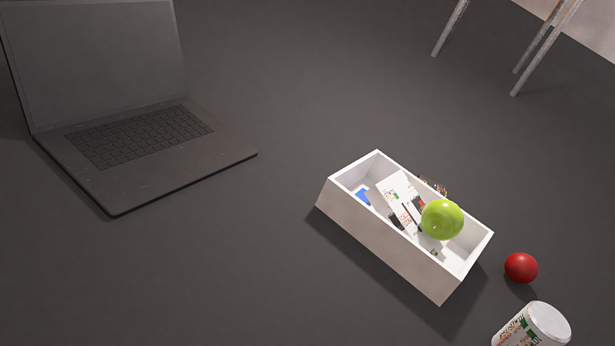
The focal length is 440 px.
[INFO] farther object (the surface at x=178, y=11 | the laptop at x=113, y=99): the surface at x=178, y=11
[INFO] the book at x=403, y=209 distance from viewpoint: 33.0 inches
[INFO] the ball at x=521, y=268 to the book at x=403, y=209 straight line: 10.7 inches
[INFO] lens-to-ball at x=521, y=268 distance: 34.3 inches
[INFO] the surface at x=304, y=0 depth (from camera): 77.0 inches
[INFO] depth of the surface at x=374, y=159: 39.1 inches
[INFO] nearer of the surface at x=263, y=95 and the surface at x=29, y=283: the surface at x=29, y=283
